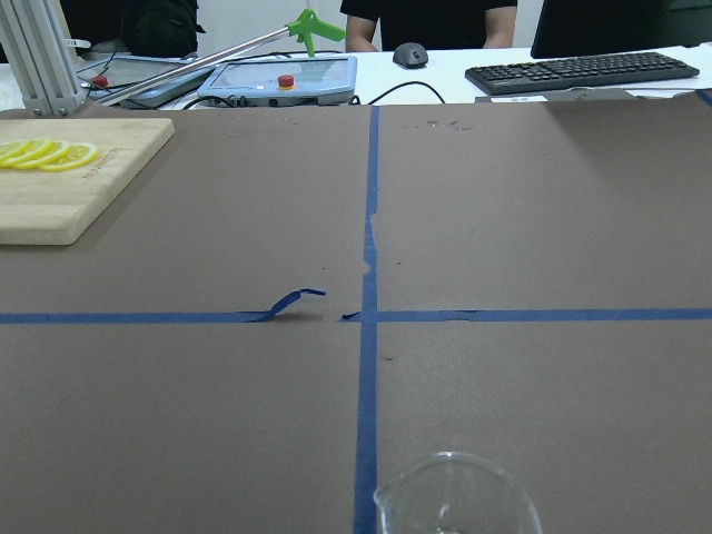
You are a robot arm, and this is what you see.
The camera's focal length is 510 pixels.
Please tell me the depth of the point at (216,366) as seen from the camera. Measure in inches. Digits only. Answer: 11.8
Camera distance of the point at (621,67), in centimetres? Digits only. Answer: 104.0
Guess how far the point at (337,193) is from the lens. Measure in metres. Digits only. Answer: 0.467
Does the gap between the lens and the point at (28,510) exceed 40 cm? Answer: No
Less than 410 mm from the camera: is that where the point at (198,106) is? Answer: No
